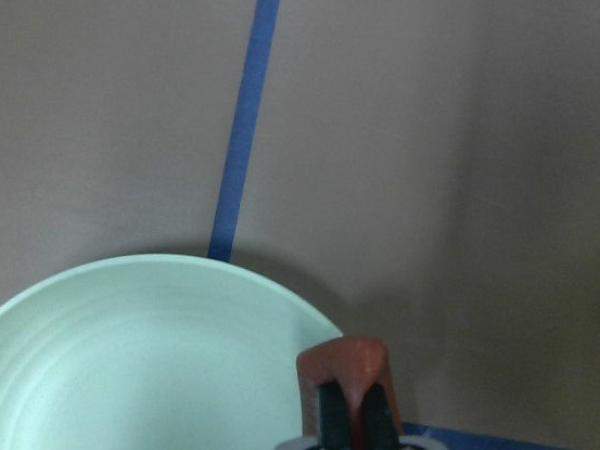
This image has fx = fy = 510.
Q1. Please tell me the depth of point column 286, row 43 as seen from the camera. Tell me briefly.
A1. 23.0 cm from the camera.

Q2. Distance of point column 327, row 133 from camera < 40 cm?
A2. yes

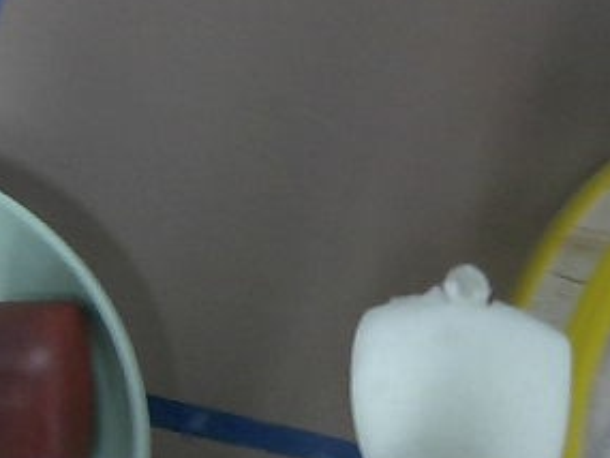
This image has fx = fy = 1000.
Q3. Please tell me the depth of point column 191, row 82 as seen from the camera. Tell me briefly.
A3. 32.4 cm from the camera.

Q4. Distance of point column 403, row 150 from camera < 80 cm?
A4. yes

